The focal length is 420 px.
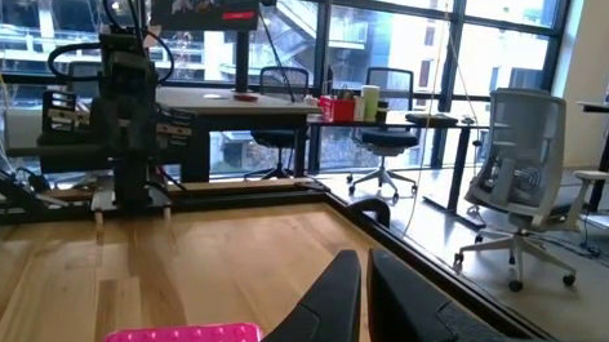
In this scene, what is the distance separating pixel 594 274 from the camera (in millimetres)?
2500

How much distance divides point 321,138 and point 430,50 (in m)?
1.533

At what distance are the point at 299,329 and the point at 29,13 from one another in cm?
375.0

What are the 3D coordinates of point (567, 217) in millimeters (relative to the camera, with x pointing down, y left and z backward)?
(252, -1428, -2214)

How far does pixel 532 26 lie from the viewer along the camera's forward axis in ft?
15.216

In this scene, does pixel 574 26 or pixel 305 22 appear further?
pixel 574 26

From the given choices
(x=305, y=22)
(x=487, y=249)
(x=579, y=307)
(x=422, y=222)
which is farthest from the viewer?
(x=305, y=22)

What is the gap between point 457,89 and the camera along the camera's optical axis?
446.5 cm

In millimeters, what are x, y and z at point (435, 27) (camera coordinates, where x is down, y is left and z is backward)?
(-1418, -1303, -4209)

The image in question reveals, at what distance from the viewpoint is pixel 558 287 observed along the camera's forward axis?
91.24 inches

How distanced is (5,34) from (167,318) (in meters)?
3.431

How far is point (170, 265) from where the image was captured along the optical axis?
564mm

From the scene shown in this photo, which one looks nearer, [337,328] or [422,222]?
[337,328]

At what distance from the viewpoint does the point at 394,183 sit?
3629mm

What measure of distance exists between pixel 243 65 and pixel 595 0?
4.788 meters

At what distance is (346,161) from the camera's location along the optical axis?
12.655ft

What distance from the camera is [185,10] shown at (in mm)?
1212
